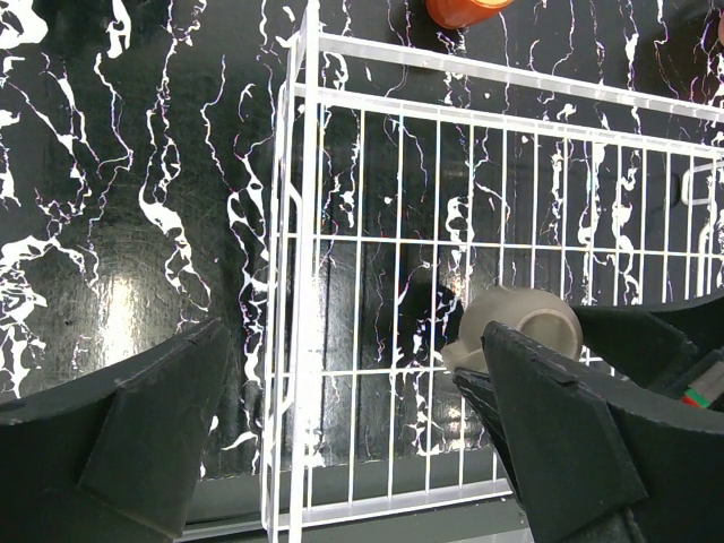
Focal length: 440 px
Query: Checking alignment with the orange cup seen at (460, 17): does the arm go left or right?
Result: Looks like right.
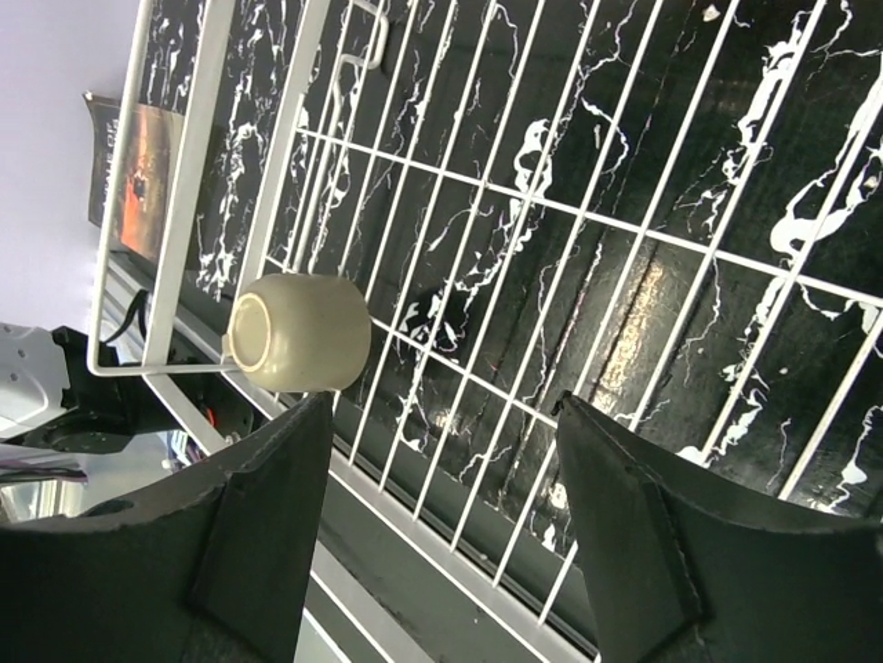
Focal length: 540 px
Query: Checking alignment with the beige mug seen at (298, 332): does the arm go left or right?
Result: Looks like left.
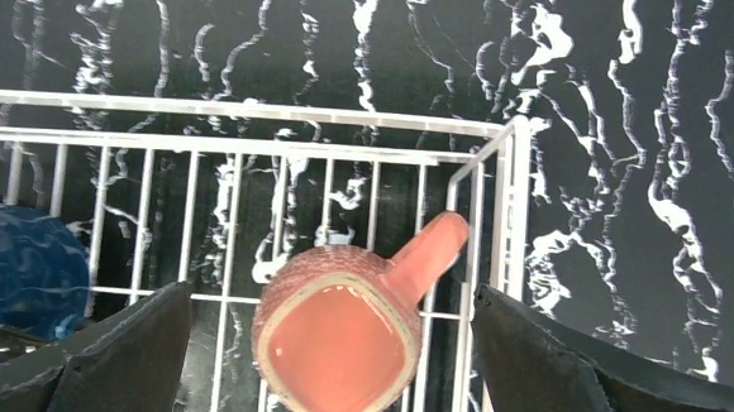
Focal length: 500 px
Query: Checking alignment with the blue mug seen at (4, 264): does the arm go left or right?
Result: Looks like left.
